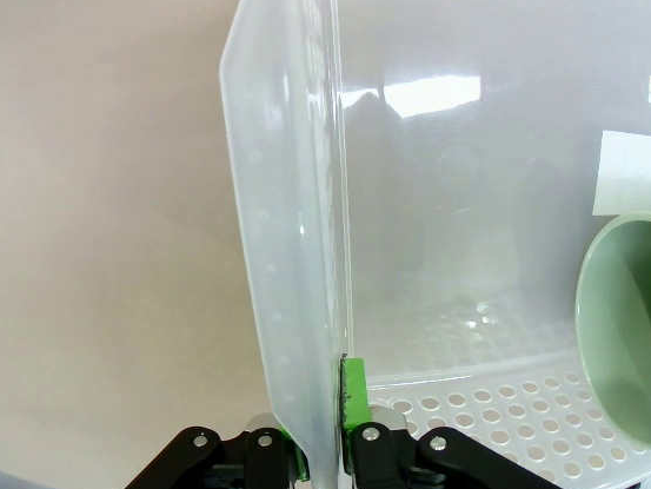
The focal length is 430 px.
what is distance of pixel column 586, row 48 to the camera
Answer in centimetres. 14.3 cm
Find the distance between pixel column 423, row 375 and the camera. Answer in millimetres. 210 mm
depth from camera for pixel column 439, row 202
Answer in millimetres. 171 mm
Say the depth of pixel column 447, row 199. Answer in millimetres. 171 mm
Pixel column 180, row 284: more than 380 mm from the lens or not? no
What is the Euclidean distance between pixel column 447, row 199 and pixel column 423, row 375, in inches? 3.7 in
